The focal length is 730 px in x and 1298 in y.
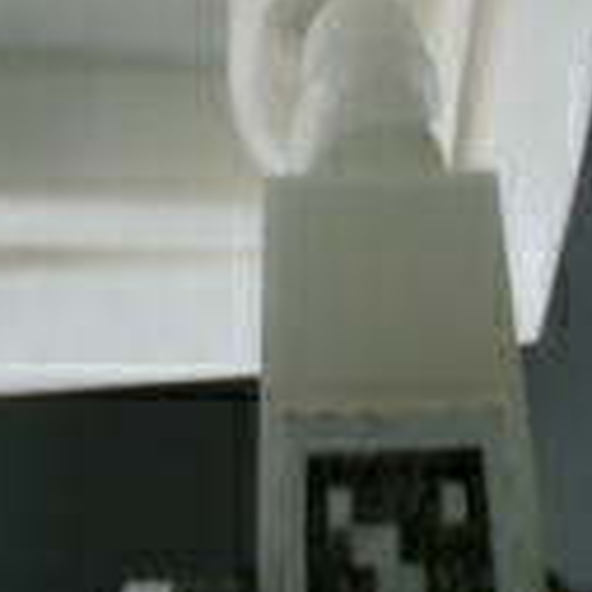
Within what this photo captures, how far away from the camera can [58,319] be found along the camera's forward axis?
0.154 meters

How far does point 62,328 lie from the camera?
0.155 m

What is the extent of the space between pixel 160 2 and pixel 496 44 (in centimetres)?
6.9

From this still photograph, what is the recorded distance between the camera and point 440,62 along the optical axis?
0.131 metres

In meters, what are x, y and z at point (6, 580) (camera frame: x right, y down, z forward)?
(-0.089, 0.049, 0.239)

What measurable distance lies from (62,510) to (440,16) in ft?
0.492

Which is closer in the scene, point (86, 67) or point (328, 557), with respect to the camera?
point (328, 557)

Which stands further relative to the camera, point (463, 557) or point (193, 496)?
point (193, 496)

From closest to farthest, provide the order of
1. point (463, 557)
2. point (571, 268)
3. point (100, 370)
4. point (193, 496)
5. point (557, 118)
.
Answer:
1. point (463, 557)
2. point (557, 118)
3. point (100, 370)
4. point (571, 268)
5. point (193, 496)

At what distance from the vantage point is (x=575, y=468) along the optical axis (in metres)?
0.235

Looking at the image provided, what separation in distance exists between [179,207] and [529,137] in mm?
69

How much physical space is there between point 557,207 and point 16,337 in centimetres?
11.2

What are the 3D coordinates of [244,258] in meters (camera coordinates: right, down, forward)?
(-0.010, -0.004, 0.151)

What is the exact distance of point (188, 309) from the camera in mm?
155

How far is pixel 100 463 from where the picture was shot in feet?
0.715

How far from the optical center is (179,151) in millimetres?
150

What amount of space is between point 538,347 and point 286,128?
0.340 ft

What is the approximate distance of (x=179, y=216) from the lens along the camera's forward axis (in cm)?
14.6

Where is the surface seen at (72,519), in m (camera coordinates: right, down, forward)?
(-0.066, 0.037, 0.228)

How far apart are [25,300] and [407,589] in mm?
103

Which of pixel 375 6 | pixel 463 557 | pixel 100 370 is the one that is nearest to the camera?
pixel 463 557

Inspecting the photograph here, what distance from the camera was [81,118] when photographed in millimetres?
152

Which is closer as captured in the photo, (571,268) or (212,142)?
(212,142)
